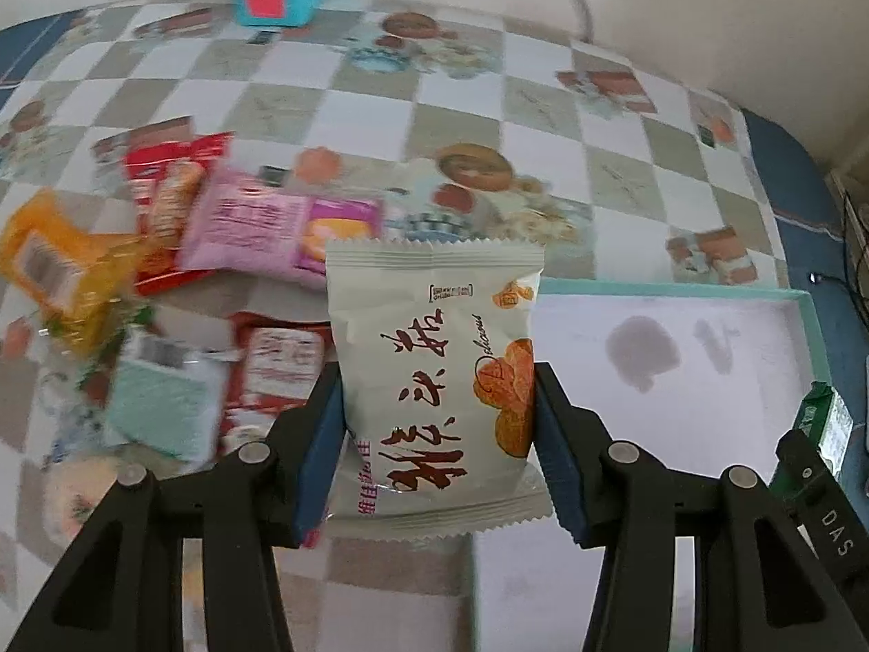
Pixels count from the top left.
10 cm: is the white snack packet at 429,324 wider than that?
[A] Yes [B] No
[B]

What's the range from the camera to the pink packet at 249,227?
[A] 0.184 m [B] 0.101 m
[A]

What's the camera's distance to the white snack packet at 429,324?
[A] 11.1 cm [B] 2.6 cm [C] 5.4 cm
[A]

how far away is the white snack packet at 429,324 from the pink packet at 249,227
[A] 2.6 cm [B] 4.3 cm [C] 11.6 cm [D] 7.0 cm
[C]

